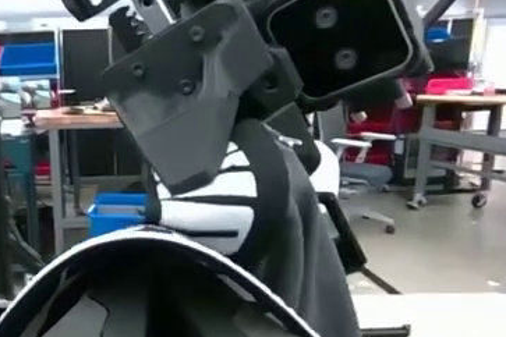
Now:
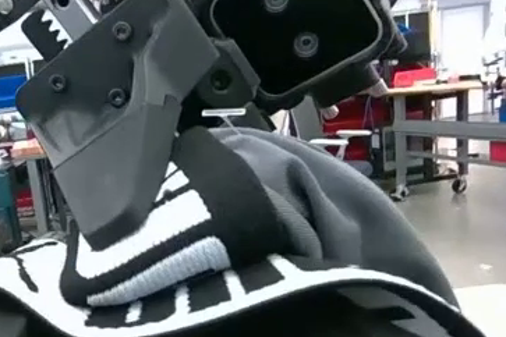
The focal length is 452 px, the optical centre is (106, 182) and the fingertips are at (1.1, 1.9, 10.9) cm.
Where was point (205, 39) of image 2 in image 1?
[263, 47]
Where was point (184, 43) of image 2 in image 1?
[247, 50]
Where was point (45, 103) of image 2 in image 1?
[124, 85]
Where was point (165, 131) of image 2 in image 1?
[228, 119]
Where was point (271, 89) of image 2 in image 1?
[310, 93]
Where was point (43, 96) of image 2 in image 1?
[124, 79]
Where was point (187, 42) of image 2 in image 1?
[249, 49]
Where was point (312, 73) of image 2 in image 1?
[348, 82]
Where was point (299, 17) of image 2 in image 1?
[342, 34]
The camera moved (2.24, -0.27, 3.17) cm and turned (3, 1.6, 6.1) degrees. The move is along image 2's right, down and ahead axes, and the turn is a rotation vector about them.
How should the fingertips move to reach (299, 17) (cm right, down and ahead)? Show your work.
Match in image 1: (342, 34)
Lens distortion: small
Without the rotation = (342, 34) rotated by (-3, -1.6, -6.1) degrees = (307, 39)
Parallax in y = 39 - 17 = 22 px
Pixels from centre = 39 - 182 = -143 px
Depth = (focal length * move down - pixels from centre * move ahead) / parallax = (452 * (-0.27) - (-143) * 3.17) / 22 = (-122.04 - (-453.31)) / 22 = 331.27 / 22 = 15.1 cm
Right of the camera = (x - centre x) * depth / focal length = (299 - 106) * 15.1 / 452 = 6.4 cm
Down from the camera = (y - centre y) * depth / focal length = (17 - 182) * 15.1 / 452 = -5.5 cm
From the fingertips = (right, down, depth) - fingertips = (6.4, -5.5, 15.1) - (1.1, 1.9, 10.9) = (5.3, -7.4, 4.2) cm
Would closing now pinch that exact spot? no
